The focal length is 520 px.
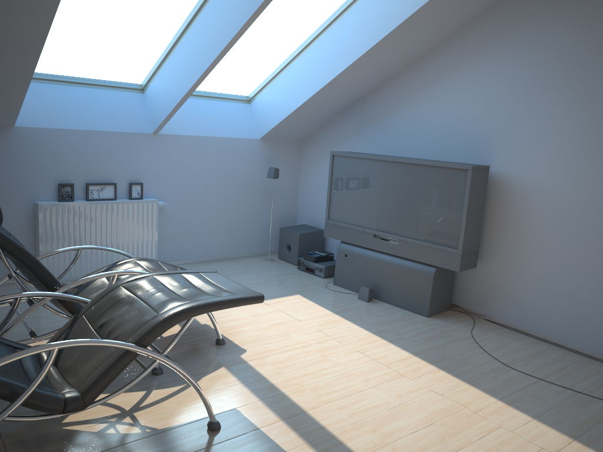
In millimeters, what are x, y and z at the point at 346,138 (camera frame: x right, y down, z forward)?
(540, -1056, 6264)

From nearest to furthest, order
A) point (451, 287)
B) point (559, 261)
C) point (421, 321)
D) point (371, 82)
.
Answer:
point (559, 261) < point (421, 321) < point (451, 287) < point (371, 82)

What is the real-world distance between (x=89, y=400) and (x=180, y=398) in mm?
802

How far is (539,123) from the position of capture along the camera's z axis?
4425 mm

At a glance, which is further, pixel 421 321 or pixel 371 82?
pixel 371 82

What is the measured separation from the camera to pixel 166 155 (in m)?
5.77

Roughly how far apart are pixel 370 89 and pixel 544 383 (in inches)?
140

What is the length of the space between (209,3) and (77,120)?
181 centimetres

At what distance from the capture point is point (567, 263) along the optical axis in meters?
4.31

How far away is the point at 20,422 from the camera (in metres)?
2.80

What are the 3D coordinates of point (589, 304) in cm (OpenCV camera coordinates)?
(232, 63, 420)

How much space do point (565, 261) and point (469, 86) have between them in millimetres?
1822

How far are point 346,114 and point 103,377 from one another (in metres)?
4.54

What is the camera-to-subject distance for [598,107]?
13.3 ft

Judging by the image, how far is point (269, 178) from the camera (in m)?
6.38

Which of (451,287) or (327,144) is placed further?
(327,144)

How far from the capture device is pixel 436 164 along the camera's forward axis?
4.75 m

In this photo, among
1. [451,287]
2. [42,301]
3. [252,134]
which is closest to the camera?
[42,301]

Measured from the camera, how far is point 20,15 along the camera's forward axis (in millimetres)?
3444

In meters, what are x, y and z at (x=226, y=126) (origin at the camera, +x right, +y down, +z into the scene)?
(-0.90, -1.20, 6.26)

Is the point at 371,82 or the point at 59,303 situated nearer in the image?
the point at 59,303

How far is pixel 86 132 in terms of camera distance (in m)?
5.21

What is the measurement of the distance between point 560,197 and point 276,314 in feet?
8.58
